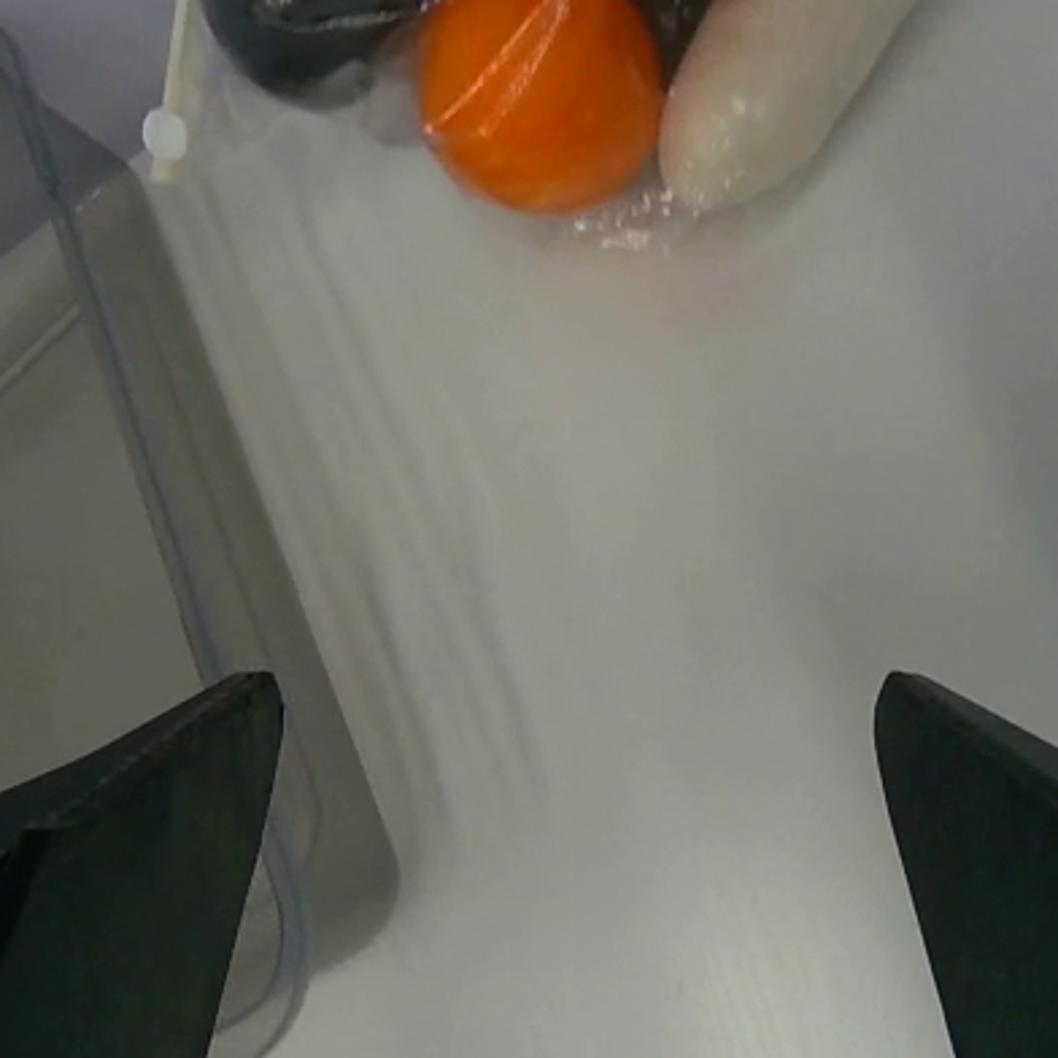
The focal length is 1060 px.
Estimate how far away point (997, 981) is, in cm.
10.9
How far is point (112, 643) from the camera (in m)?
0.473
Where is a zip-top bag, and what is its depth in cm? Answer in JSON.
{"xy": [603, 39], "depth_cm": 29.3}
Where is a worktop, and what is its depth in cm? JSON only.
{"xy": [792, 578], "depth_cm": 33.2}
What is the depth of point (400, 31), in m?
0.298
